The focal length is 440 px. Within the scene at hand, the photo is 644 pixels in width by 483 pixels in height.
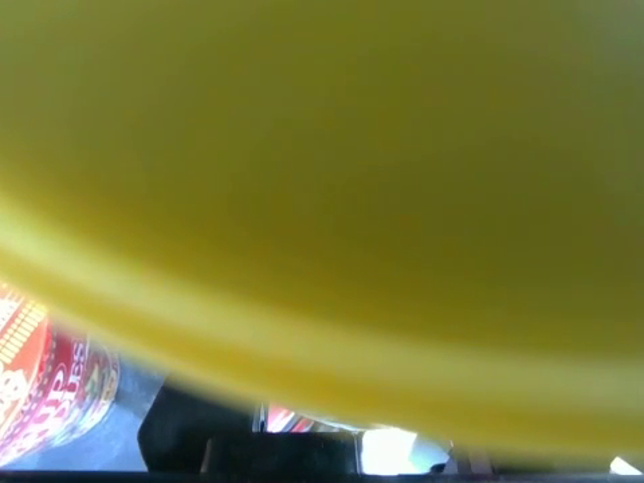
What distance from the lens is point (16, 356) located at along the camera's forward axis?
132mm

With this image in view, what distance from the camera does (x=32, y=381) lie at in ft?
0.42

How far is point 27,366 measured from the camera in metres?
0.13

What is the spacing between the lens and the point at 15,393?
5.02 inches
